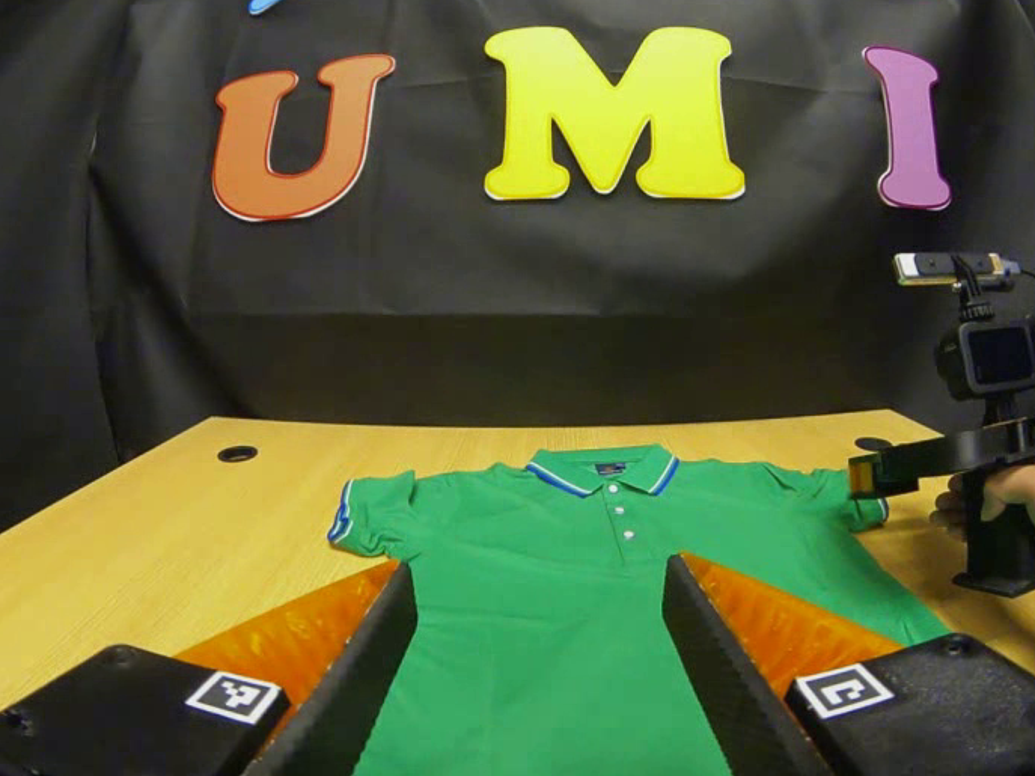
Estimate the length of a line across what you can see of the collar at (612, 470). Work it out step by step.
Physical size ~ 15.3 cm
Opposite edges: (526, 470), (675, 470)
Size in pixels = 675 - 526 = 149 px
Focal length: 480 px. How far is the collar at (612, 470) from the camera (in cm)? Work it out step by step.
Distance = focal length * physical size / size in pixels = 480 * 15.3 / 149 = 49.3 cm
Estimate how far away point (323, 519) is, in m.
0.373
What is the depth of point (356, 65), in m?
0.528
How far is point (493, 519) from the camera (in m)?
0.388
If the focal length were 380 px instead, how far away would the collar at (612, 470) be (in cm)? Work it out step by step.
Distance = focal length * physical size / size in pixels = 380 * 15.3 / 149 = 39.0 cm
